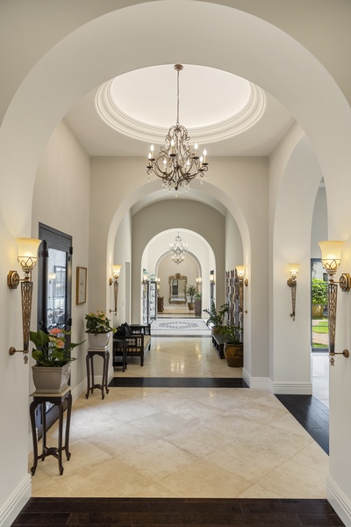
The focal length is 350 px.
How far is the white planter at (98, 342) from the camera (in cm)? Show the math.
Edges: (87, 340), (109, 340)
True size: about 36.1 cm
Size in pixels = 109 - 87 = 22 px
Distance from the camera = focal length * true size / size in pixels = 350 * 36.1 / 22 = 574.3 cm
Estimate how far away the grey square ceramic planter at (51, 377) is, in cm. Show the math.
Edges: (32, 377), (69, 377)
True size: about 35.7 cm
Size in pixels = 69 - 32 = 37 px
Distance from the camera = focal length * true size / size in pixels = 350 * 35.7 / 37 = 337.7 cm
